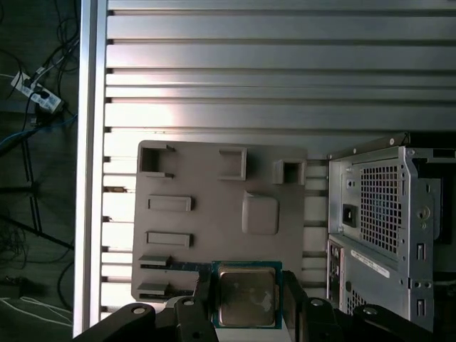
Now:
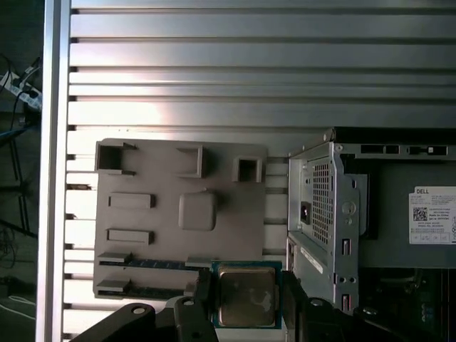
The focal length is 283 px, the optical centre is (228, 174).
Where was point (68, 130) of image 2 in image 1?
[104, 131]
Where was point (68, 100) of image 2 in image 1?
[105, 102]
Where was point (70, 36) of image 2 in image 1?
[106, 38]
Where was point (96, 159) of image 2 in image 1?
[139, 161]
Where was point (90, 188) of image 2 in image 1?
[126, 190]
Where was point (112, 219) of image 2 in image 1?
[151, 221]
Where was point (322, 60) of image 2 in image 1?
[361, 63]
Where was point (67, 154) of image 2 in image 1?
[103, 157]
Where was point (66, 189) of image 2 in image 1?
[103, 191]
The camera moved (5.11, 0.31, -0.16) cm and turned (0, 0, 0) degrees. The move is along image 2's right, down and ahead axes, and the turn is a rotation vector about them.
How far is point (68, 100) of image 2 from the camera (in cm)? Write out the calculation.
In image 1: (105, 102)
Lens distortion: small
Without the rotation = (105, 102) rotated by (0, 0, 0) degrees = (105, 102)
Shift in x = 105 - 68 = 37 px
Pixels from centre = 105 - 228 = -123 px
Depth = (focal length × move right - pixels from centre × move ahead) / shift = (283 × 5.11 - (-123) × (-0.16)) / 37 = (1446.13 - 19.68) / 37 = 1426.45 / 37 = 38.6 cm
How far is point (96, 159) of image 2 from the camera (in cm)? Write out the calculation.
In image 1: (139, 161)
Lens distortion: small
Without the rotation = (139, 161) rotated by (0, 0, 0) degrees = (139, 161)
Shift in x = 139 - 96 = 43 px
Pixels from centre = 139 - 228 = -89 px
Depth = (focal length × move right - pixels from centre × move ahead) / shift = (283 × 5.11 - (-89) × (-0.16)) / 43 = (1446.13 - 14.24) / 43 = 1431.89 / 43 = 33.3 cm
